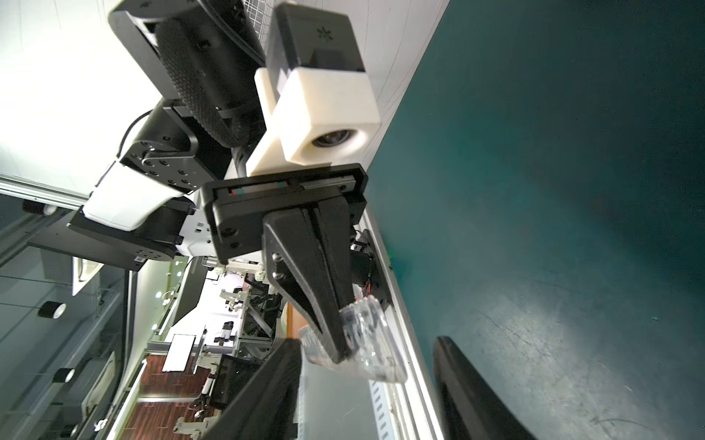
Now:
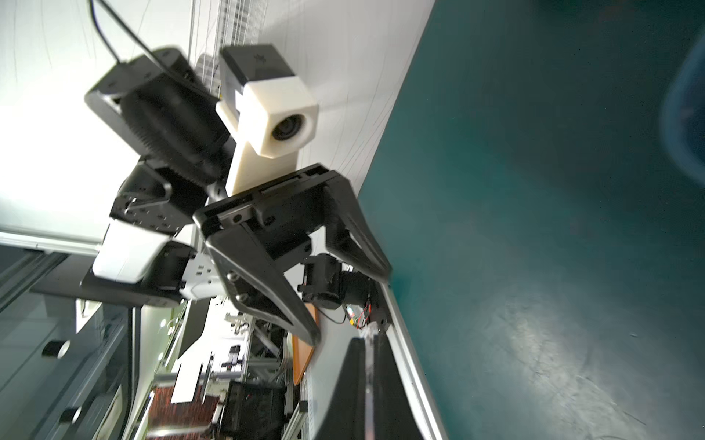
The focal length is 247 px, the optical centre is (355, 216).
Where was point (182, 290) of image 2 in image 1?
[178, 246]
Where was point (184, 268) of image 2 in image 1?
[182, 223]
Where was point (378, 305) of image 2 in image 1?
[378, 285]
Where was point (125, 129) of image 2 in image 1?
moved
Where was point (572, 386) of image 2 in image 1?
[582, 369]
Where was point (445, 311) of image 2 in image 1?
[448, 291]
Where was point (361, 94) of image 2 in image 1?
[376, 70]
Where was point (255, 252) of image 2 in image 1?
moved
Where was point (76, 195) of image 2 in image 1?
[76, 151]
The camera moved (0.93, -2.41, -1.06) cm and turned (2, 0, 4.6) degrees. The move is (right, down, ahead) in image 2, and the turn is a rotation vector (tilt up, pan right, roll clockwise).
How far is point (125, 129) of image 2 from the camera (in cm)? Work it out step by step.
Match in image 1: it moved, so can't triangulate
Depth: about 17.4 cm
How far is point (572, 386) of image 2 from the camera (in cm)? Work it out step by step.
Match in image 1: (582, 369)
Lens distortion: small, but non-square pixels can throw off triangulation
Depth: about 19.3 cm
